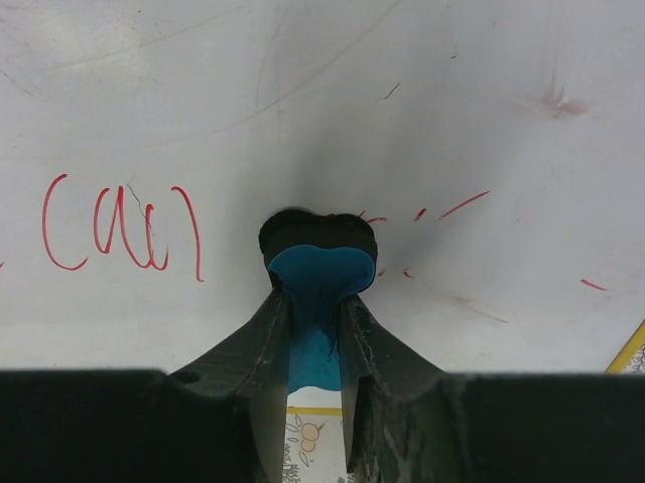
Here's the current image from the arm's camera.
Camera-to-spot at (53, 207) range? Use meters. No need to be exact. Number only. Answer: 0.15
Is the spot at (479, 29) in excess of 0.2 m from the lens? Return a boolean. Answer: false
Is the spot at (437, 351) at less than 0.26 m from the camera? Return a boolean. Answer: true
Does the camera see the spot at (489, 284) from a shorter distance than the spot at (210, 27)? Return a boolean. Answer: false
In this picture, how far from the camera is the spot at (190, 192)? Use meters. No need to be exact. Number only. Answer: 0.15
